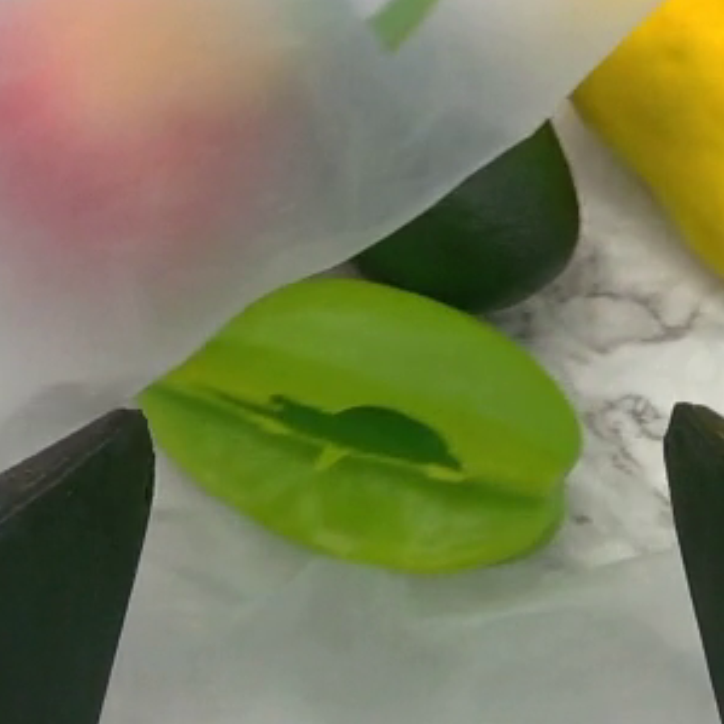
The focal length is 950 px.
Would the dark green fruit located at (492, 231) have to move rightward in the image to sit directly above or below the light green starfruit?
[1] no
[2] yes
[1] no
If you cut out the dark green fruit located at (492, 231) and the light green starfruit and pasted them in a row keeping their left-to-right order, which would be leftmost, the light green starfruit or the dark green fruit located at (492, 231)?
[1] the dark green fruit
[2] the light green starfruit
[2] the light green starfruit
If the gripper ignored the item closer to the image's top edge, which of the dark green fruit located at (492, 231) or the light green starfruit would it pick?
[1] the dark green fruit
[2] the light green starfruit
[2] the light green starfruit
